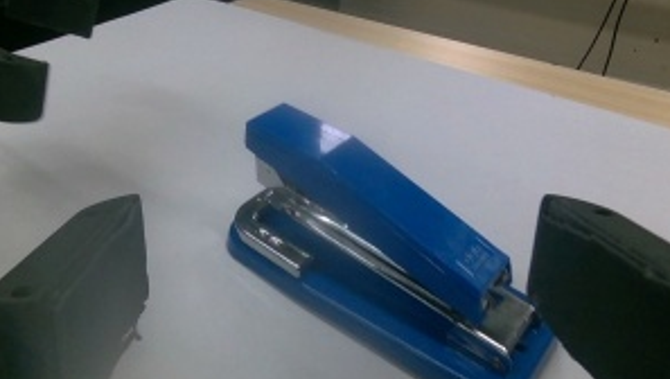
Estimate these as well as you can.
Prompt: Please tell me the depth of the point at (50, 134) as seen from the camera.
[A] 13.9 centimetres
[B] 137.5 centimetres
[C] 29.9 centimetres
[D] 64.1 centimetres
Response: C

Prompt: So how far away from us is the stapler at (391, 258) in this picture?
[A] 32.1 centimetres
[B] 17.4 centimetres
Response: B

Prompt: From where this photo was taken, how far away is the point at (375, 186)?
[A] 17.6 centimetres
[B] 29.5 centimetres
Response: A

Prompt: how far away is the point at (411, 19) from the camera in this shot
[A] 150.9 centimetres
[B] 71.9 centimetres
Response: A

